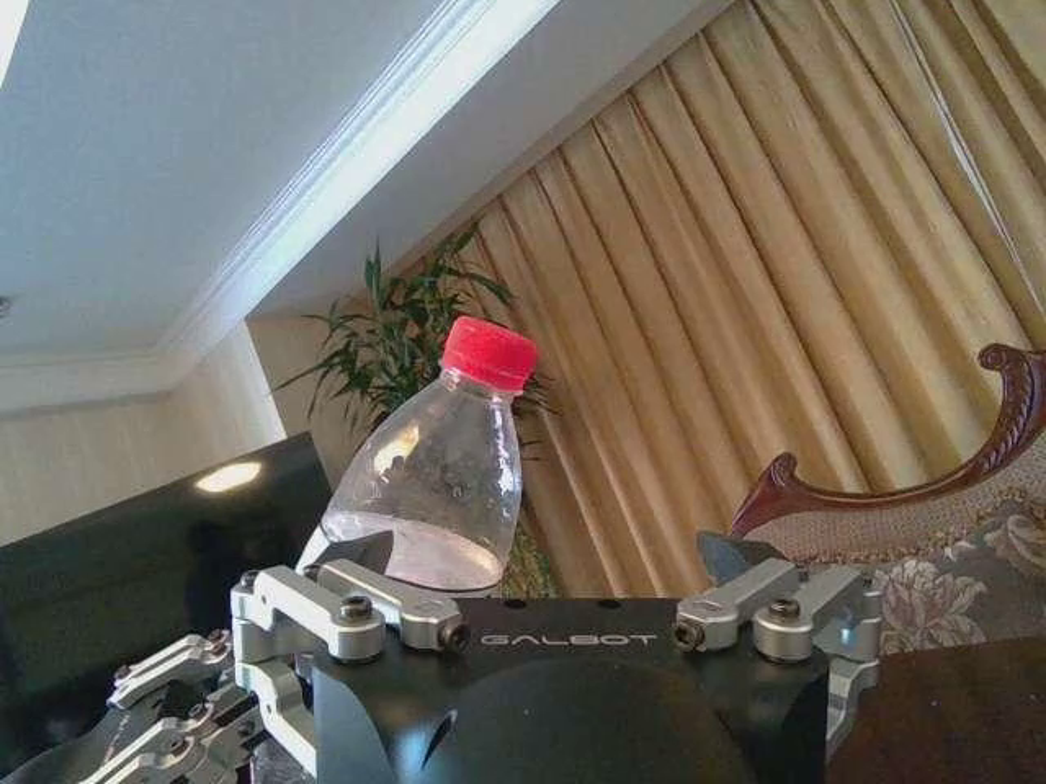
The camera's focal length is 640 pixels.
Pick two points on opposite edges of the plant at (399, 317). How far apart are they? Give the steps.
Physical size ≈ 99.0 cm
Edge pixels: (309, 409), (461, 256)
Size in pixels = √((461 − 309)² + (409 − 256)²) = 216 px
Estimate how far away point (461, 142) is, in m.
2.239
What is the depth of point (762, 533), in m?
1.768
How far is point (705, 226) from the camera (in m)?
2.365
